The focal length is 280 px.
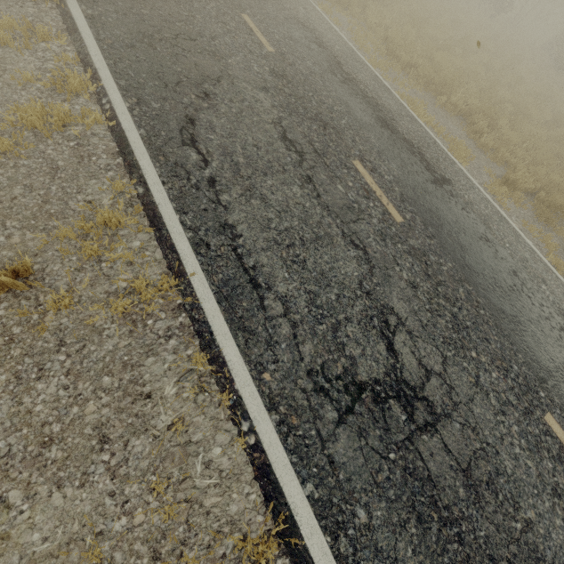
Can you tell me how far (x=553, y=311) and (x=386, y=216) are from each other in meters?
3.73

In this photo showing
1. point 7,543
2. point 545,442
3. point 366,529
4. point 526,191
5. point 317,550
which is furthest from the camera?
point 526,191

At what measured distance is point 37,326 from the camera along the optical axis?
2618mm

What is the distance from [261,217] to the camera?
405 cm

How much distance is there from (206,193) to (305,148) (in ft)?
7.25

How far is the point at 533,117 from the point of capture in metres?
11.3

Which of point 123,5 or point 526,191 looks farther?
point 526,191

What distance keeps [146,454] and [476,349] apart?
438cm

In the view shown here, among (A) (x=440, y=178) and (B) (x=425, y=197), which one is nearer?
(B) (x=425, y=197)

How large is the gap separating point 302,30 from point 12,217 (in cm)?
842

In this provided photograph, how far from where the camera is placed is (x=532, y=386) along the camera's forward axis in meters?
4.15

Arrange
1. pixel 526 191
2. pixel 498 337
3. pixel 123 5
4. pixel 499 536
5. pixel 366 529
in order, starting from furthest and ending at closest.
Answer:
pixel 526 191 > pixel 123 5 > pixel 498 337 > pixel 499 536 > pixel 366 529

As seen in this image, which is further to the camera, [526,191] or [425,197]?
[526,191]

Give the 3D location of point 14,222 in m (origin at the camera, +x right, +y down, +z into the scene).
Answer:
(-2.93, -0.65, 3.13)

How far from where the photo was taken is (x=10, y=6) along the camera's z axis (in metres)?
4.74

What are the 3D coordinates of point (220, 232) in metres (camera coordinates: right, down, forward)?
(-0.81, -0.65, 3.74)

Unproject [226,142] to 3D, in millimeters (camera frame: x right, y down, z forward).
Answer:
(-890, -2228, 4557)

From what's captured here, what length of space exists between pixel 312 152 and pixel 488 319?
407 centimetres

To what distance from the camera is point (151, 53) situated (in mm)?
5050

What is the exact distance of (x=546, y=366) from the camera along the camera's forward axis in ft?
14.7

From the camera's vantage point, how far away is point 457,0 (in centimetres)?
1965

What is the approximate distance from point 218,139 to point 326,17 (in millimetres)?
8120

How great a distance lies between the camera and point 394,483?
2.93 m
